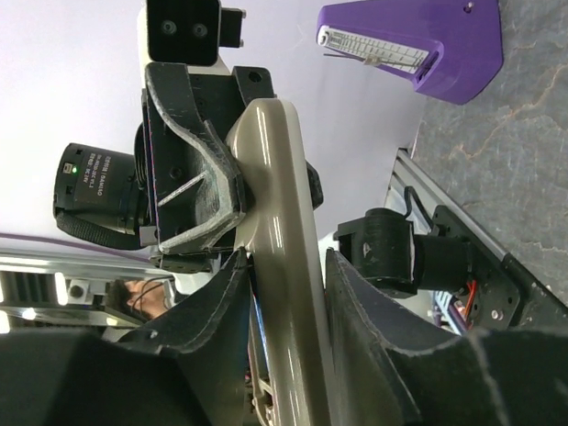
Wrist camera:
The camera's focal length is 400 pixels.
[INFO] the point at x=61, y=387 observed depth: 1.2in
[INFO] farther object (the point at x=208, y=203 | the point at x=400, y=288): the point at x=400, y=288
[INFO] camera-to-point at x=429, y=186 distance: 22.5in
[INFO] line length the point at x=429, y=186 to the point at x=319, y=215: 9.5in
